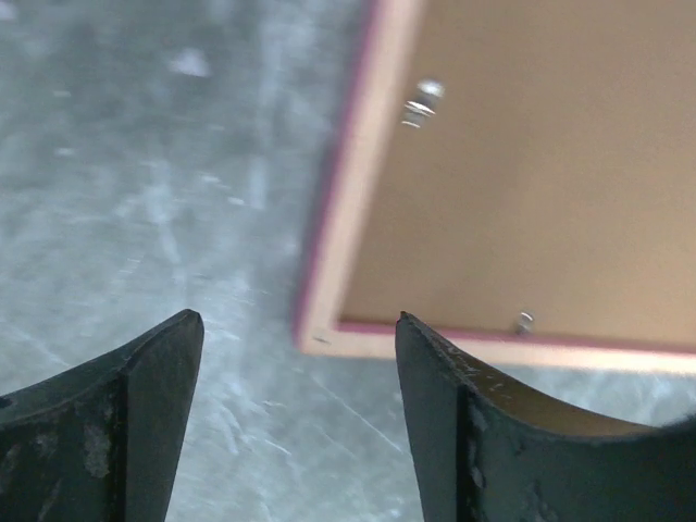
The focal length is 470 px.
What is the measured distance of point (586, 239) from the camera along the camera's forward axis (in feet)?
0.94

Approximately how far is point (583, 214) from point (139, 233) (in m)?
0.24

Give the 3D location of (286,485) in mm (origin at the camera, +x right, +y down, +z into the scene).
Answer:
(-40, 144, 297)

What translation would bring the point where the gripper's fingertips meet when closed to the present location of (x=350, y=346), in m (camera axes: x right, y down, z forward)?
(0.017, 0.029, 0.112)

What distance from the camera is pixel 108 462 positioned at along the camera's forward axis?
0.08 meters

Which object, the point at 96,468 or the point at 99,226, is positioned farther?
the point at 99,226

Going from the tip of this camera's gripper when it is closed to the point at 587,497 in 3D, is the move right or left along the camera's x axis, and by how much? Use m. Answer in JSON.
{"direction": "right", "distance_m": 0.042}

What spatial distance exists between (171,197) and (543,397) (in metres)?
0.18

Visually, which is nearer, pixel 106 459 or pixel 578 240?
pixel 106 459

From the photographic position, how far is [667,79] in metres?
0.27

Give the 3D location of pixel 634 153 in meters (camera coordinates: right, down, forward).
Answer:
(0.164, -0.061, 0.279)

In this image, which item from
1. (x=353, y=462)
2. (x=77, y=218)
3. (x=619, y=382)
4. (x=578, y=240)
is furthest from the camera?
(x=619, y=382)

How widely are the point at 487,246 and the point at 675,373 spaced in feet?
0.77

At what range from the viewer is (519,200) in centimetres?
26.0

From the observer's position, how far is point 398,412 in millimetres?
304

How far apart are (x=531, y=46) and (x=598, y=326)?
0.19 metres

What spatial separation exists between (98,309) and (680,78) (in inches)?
13.13

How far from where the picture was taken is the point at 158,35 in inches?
7.18

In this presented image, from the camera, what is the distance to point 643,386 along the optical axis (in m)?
0.38

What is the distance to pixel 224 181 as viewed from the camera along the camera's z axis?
0.698 feet

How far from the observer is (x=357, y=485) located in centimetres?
31.7

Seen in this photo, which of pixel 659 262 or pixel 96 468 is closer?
pixel 96 468

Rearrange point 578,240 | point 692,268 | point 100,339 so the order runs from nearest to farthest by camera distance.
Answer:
1. point 100,339
2. point 578,240
3. point 692,268

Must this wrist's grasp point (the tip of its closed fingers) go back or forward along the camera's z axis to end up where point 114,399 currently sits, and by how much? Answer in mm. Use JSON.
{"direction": "back", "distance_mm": 66}

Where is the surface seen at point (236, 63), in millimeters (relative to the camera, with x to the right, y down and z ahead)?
(-47, -84, 196)

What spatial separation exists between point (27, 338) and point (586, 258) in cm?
30.7

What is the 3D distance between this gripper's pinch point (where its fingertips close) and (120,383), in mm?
69
